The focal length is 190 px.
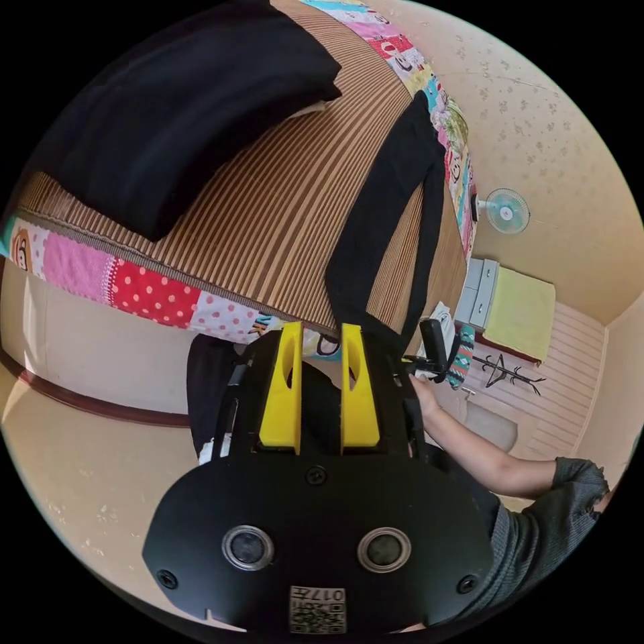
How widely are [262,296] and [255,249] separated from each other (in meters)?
0.07

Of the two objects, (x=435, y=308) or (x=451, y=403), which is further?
(x=451, y=403)

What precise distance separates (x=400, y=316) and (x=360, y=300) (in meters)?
0.23

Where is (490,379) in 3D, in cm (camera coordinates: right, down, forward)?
(195.1, 59.9, 163.9)

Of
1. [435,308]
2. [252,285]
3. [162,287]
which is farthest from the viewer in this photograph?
[435,308]

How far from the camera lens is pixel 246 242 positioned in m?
0.22

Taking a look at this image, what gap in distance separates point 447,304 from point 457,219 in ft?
1.56

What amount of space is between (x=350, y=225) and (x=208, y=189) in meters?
0.24

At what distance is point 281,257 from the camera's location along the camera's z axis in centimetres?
25.3

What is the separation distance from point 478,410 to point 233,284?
2.68 metres

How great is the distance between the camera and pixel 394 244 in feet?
1.43

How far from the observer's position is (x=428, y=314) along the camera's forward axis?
757mm

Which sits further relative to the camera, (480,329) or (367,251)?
(480,329)

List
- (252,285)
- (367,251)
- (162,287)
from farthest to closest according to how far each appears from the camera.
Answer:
1. (367,251)
2. (252,285)
3. (162,287)

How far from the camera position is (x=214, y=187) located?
16.3 centimetres

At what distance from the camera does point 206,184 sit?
15.6 centimetres

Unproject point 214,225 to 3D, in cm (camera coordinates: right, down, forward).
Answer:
(-13.1, -12.3, 18.2)

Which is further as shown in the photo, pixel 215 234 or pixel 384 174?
pixel 384 174

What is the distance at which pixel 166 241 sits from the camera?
15.2cm

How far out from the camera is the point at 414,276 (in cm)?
53.6

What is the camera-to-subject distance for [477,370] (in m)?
1.77

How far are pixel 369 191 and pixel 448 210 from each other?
2.077ft

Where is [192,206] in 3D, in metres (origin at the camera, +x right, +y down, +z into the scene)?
(-0.152, -0.139, 0.157)
